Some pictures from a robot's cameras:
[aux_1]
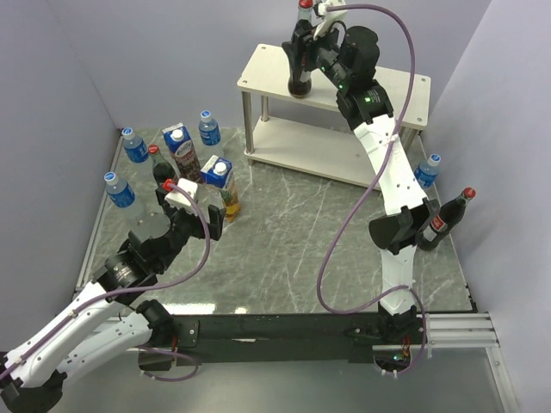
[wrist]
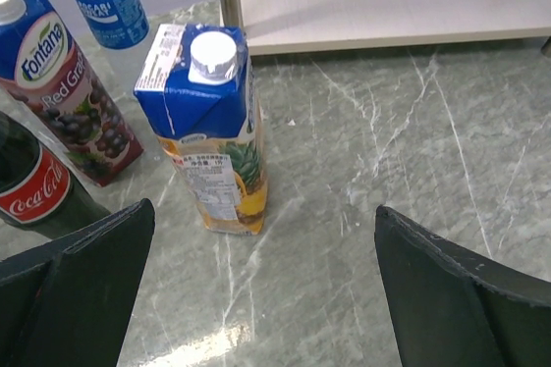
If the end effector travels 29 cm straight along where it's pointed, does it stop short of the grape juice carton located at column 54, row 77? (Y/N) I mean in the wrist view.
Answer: N
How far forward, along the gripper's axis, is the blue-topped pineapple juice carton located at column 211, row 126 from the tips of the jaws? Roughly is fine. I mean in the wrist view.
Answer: Estimated 11 cm.
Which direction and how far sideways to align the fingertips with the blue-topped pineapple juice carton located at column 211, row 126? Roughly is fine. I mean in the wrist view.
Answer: Looks like 4 cm left.
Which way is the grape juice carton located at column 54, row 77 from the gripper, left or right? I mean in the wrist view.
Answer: Going by the photo, left.
